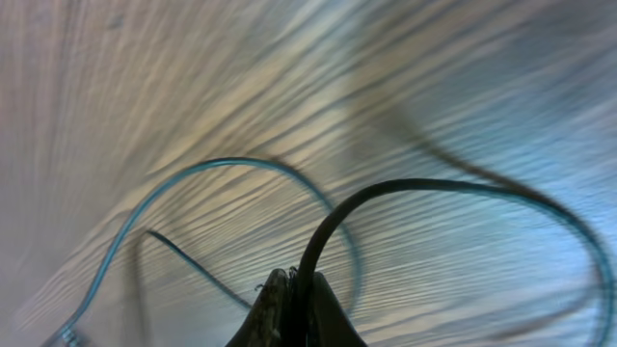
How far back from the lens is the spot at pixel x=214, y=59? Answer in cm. 14.9 cm
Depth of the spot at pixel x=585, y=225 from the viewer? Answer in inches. 4.9 in
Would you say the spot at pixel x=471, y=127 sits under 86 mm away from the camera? No
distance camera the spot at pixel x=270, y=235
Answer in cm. 19.8 cm
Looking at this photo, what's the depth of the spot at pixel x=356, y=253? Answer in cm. 17.9 cm
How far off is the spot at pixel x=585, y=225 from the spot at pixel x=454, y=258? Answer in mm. 54 mm
